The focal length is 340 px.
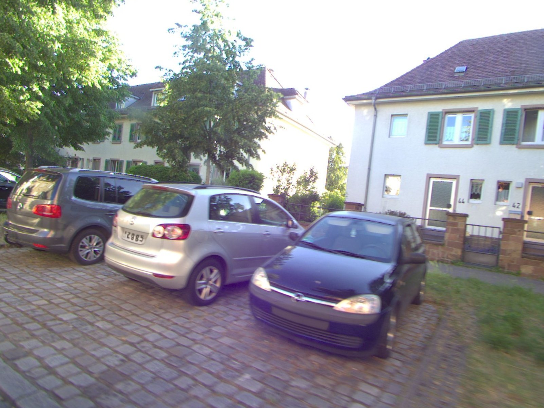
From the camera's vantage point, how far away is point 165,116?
32.3 ft

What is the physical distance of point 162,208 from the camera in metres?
4.90

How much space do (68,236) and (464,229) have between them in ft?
33.4

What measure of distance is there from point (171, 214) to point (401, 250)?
2997 millimetres

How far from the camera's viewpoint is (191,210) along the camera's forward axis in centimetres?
437

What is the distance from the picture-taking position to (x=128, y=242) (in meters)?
4.51

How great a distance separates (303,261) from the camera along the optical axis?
3826 mm

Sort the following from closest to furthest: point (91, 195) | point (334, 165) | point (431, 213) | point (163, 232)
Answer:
1. point (163, 232)
2. point (91, 195)
3. point (431, 213)
4. point (334, 165)

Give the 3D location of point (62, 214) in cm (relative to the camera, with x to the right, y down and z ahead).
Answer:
(-345, 17, 564)

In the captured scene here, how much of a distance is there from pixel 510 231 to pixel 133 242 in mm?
9905

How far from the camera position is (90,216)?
5942mm

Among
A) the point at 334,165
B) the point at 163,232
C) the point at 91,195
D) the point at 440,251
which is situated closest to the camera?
the point at 163,232

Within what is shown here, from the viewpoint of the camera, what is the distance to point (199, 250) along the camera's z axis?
430 cm

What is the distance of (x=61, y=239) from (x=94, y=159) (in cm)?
2657

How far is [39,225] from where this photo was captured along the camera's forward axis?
18.3 ft

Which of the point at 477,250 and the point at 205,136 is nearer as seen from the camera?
the point at 205,136

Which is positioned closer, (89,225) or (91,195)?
(89,225)

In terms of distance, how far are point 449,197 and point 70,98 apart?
17.9 m

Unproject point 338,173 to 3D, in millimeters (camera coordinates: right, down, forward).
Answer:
(7515, -3264, 37882)

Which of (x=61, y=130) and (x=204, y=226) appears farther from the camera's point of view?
(x=61, y=130)

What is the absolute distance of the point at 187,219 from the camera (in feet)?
14.1

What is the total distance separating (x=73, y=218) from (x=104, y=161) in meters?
24.8

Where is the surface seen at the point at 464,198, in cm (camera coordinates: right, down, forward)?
(792, -21, 1350)
